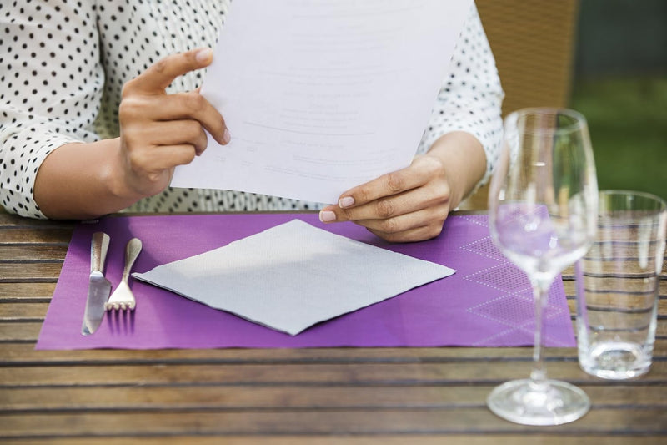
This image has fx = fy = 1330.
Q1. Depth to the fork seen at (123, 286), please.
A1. 118.4 centimeters

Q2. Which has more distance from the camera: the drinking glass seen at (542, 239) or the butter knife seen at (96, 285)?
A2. the butter knife

